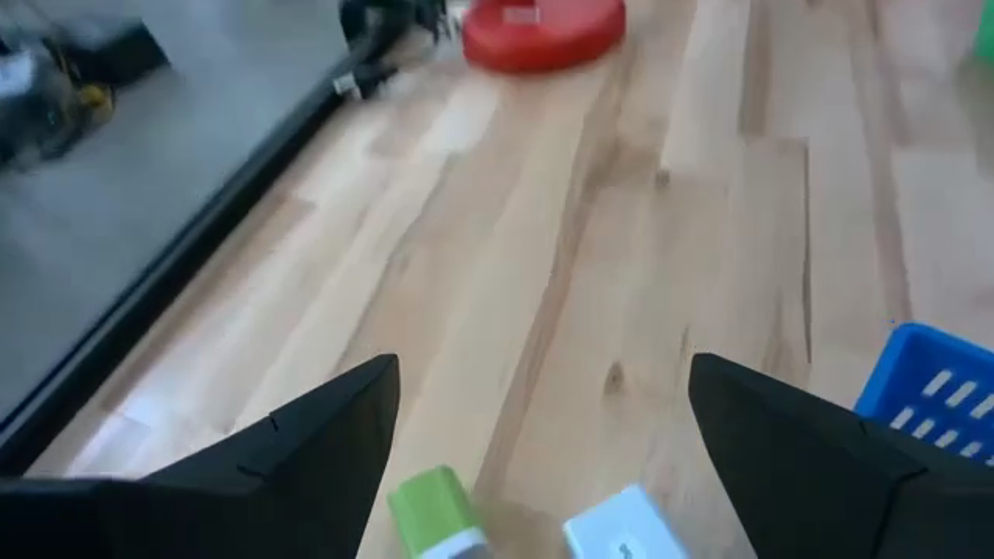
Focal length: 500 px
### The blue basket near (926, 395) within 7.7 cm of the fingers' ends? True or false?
False.

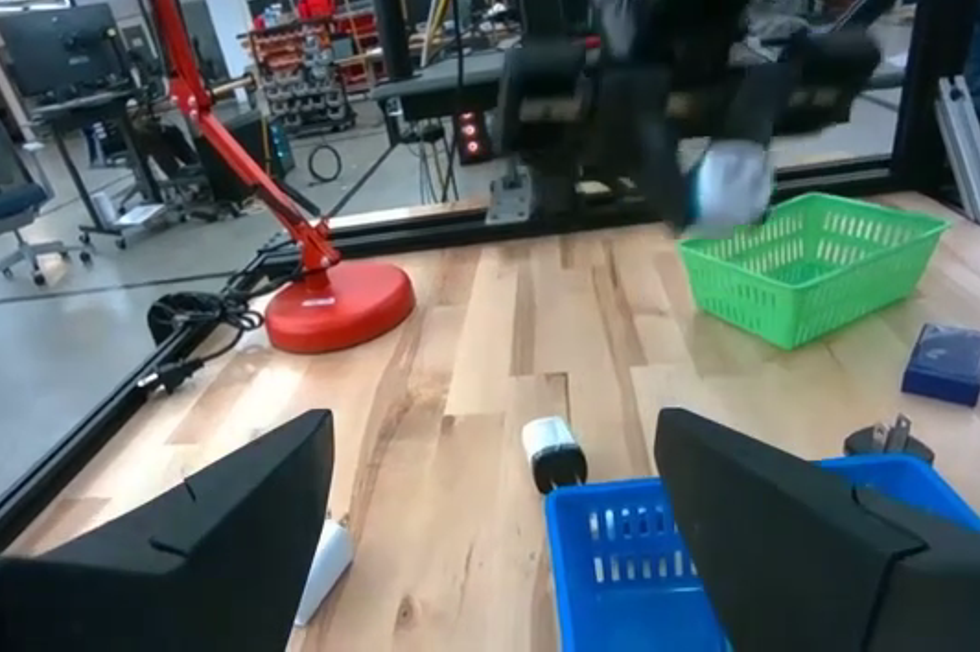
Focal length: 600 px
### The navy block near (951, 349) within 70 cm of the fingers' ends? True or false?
True.

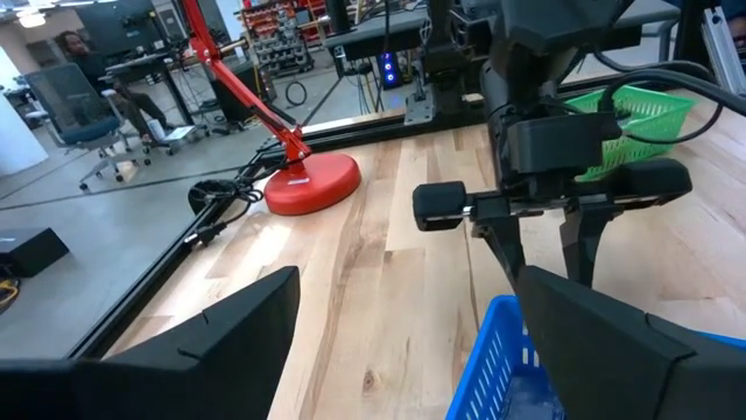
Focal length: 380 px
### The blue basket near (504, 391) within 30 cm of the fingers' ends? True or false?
True.

